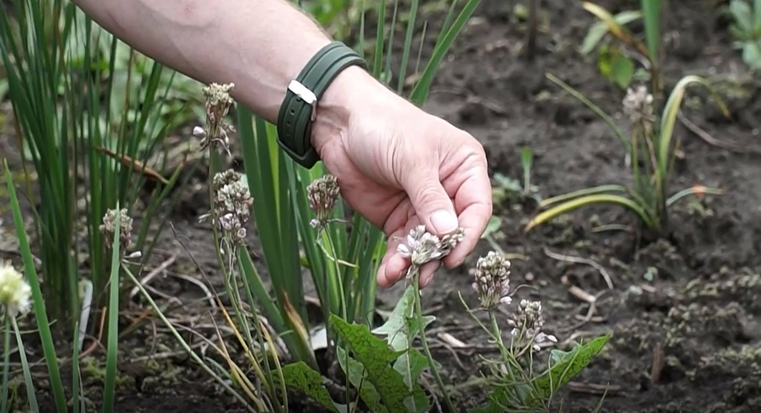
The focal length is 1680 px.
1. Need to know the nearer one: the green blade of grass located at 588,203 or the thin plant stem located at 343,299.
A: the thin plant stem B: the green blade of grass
A: the thin plant stem
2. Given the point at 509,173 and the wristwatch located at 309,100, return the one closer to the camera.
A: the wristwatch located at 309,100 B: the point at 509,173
A: the wristwatch located at 309,100
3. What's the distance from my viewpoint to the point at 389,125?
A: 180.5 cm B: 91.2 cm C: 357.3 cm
B: 91.2 cm
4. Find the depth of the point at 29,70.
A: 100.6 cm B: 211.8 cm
A: 100.6 cm
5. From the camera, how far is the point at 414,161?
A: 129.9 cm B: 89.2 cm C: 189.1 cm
B: 89.2 cm
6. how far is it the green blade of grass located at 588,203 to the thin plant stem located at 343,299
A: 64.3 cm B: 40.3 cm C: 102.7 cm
B: 40.3 cm
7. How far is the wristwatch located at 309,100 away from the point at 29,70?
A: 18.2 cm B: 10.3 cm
A: 18.2 cm
